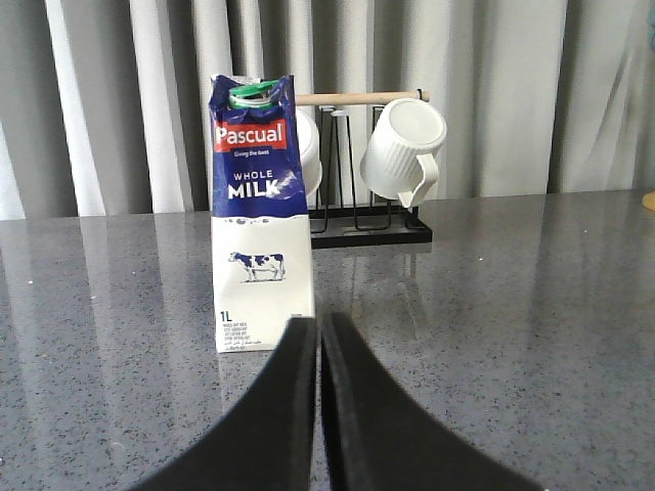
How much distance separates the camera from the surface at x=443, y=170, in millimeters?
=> Approx. 809 millimeters
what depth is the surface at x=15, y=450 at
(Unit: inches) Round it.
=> Approx. 12 inches
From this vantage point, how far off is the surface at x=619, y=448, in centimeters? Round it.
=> Approx. 29 centimeters
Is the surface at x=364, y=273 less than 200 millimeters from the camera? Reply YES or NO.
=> NO
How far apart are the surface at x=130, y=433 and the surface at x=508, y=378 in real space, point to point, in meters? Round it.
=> Approx. 0.25 meters
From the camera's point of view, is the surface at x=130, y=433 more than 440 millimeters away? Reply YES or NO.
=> NO
